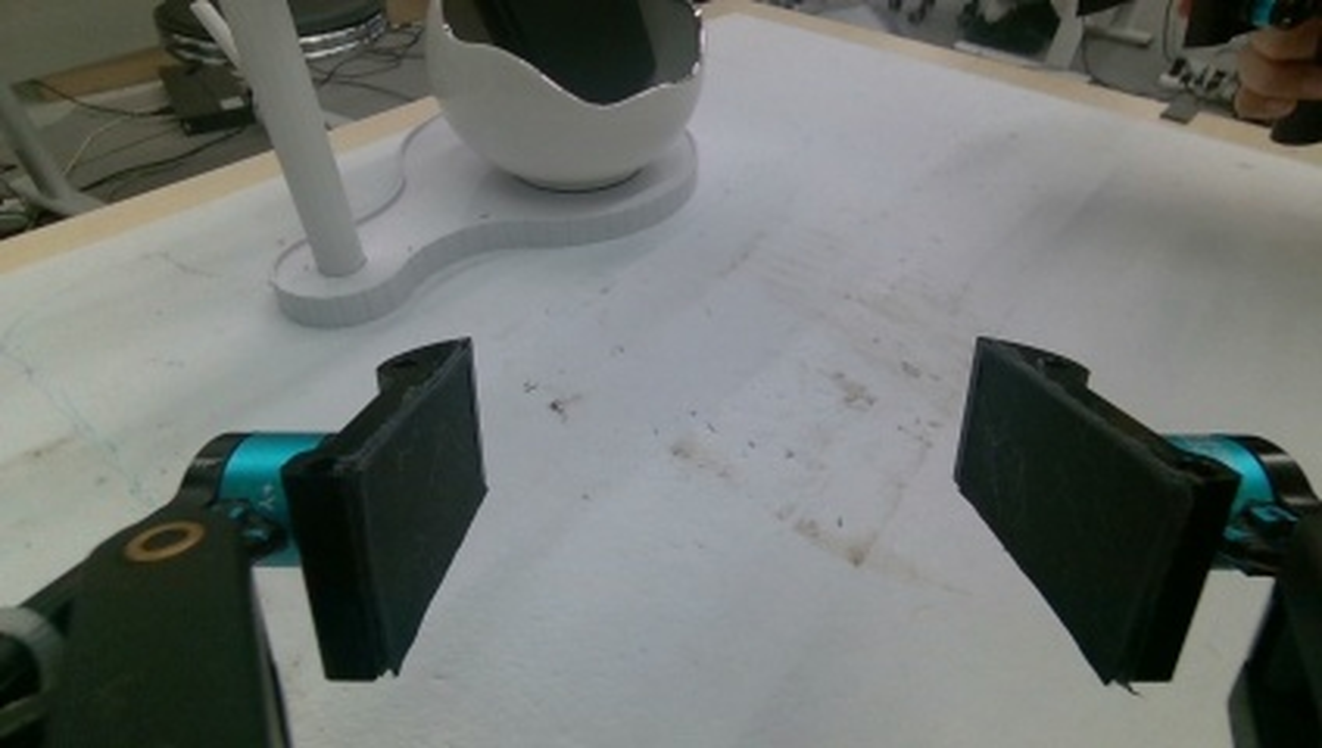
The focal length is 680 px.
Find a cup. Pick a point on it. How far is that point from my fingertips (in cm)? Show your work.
Where the fingertips would meet: pixel (722, 412), depth ≈ 11.2 cm
Cup: pixel (562, 110), depth ≈ 29.4 cm
Ahead = object depth − fingertip depth = 29.4 − 11.2 = 18.2 cm
Right of the fingertips ≈ -5.2 cm
Down from the fingertips ≈ -12.1 cm
Total distance = √(ahead² + right² + down²) = √(18.2² + (-5.2)² + (-12.1)²) = 22.5 cm
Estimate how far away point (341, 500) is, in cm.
6.9
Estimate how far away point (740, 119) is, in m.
0.464
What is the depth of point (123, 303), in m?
0.292
